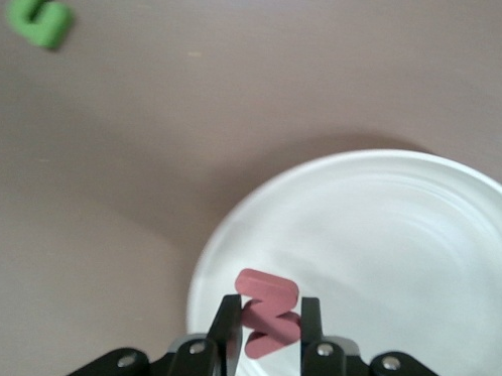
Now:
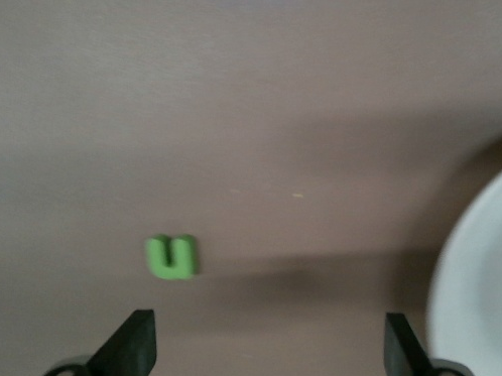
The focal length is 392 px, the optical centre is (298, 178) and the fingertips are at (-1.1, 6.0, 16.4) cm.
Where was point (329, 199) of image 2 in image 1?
[217, 78]
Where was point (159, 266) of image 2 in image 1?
[17, 13]
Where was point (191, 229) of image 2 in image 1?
[78, 6]
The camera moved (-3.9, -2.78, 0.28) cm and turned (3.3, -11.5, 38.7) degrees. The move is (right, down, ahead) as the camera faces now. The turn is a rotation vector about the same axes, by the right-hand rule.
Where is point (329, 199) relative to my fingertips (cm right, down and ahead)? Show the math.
Same point in image 1: (217, 78)
Lens distortion: small
With the camera's turn undone = (217, 78) rotated by (-3.3, 11.5, -38.7) degrees = (256, 147)
Parallax in x = 256 - 329 = -73 px
Pixels from centre = 256 - 298 = -42 px
Depth = (focal length × move right - pixels from centre × move ahead) / parallax = (392 × (-3.9) - (-42) × 0.28) / (-73) = (-1528.8 - (-11.76)) / (-73) = -1517.04 / (-73) = 20.8 cm
Right of the camera = (x - centre x) × depth / focal length = (329 - 298) × 20.8 / 392 = 1.6 cm
Down from the camera = (y - centre y) × depth / focal length = (199 - 178) × 20.8 / 392 = 1.1 cm
From the fingertips = (right, down, depth) - fingertips = (1.6, 1.1, 20.8) - (-1.1, 6.0, 16.4) = (2.7, -4.9, 4.4) cm
Is that point where the fingertips would close? no
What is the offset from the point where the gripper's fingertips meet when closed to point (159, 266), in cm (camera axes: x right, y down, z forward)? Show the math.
Same point in image 1: (17, 13)
Lens distortion: small
With the camera's turn undone = (17, 13) rotated by (-3.3, 11.5, -38.7) degrees = (92, 215)
Parallax in x = 92 - 159 = -67 px
Pixels from centre = 92 - 298 = -206 px
Depth = (focal length × move right - pixels from centre × move ahead) / parallax = (392 × (-3.9) - (-206) × 0.28) / (-67) = (-1528.8 - (-57.68)) / (-67) = -1471.12 / (-67) = 22.0 cm
Right of the camera = (x - centre x) × depth / focal length = (159 - 298) × 22.0 / 392 = -7.8 cm
Down from the camera = (y - centre y) × depth / focal length = (266 - 178) × 22.0 / 392 = 4.9 cm
From the fingertips = (right, down, depth) - fingertips = (-7.8, 4.9, 22.0) - (-1.1, 6.0, 16.4) = (-6.7, -1.1, 5.6) cm
Is that point where the fingertips would close? no
